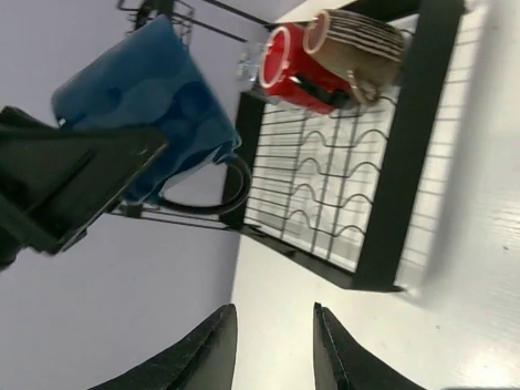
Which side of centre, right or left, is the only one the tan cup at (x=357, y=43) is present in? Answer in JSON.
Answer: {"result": "right"}
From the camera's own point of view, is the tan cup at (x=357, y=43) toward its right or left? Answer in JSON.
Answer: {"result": "right"}
